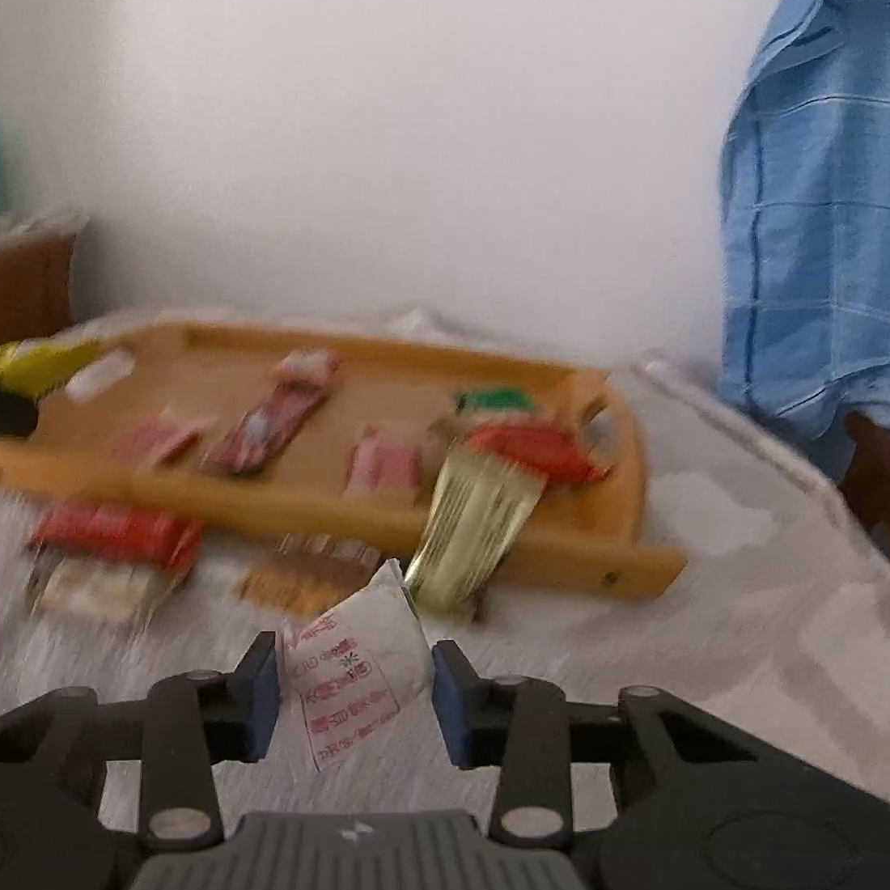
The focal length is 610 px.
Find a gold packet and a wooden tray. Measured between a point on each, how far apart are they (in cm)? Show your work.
Gold packet: at (485, 498), depth ≈ 23.3 cm
Wooden tray: at (578, 539), depth ≈ 24.1 cm
Gap in the image plane ≈ 4.6 cm
Depth gap = 24.1 - 23.3 = 0.8 cm
Total distance = sqrt(gap in the image plane^2 + depth gap^2) = sqrt(4.6^2 + 0.8^2) = 4.7 cm
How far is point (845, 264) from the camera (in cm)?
41.2
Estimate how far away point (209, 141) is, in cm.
63.6
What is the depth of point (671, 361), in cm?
56.6
